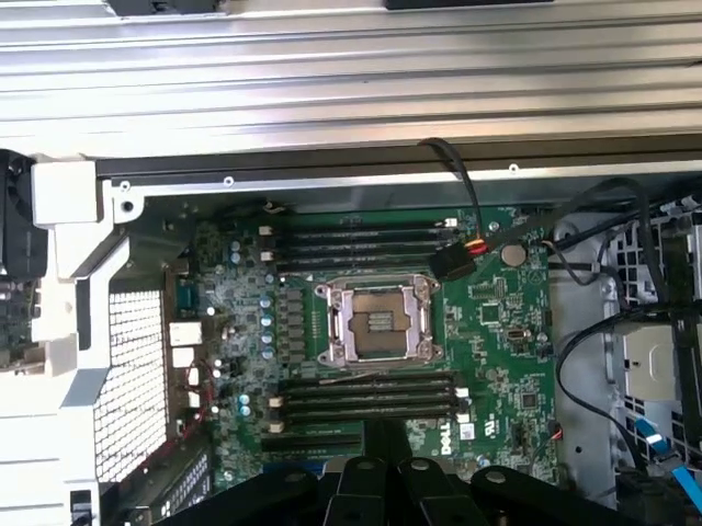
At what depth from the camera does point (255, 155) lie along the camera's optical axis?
8.20 inches

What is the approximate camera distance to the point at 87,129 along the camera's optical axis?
1.246ft

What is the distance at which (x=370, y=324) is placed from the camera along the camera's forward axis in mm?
357

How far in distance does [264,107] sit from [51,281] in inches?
9.23

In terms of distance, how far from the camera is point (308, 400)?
1.165ft

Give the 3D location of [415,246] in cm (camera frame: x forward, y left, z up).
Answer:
(35.8, -5.4, 1.8)

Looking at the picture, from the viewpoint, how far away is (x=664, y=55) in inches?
15.19

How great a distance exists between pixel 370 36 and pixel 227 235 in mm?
219

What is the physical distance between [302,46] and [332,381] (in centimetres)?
29.4

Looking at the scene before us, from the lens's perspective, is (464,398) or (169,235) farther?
(464,398)

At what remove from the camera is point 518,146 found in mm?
210

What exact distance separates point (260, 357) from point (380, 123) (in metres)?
0.228

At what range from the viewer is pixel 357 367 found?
1.170 feet

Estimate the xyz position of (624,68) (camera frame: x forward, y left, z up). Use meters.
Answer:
(0.386, -0.248, 0.181)

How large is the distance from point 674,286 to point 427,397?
193 mm

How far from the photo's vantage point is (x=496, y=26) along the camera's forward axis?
388mm

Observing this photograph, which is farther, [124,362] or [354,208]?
[354,208]

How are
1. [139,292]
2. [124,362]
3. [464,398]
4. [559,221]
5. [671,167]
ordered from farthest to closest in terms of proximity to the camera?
[559,221], [464,398], [139,292], [124,362], [671,167]

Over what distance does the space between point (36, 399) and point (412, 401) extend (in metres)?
0.326

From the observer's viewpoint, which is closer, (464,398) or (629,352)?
(629,352)

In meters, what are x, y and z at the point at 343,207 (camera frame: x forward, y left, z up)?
(0.357, 0.005, 0.050)

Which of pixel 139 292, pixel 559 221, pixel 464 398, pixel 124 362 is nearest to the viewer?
pixel 124 362

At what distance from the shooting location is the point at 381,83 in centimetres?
38.5
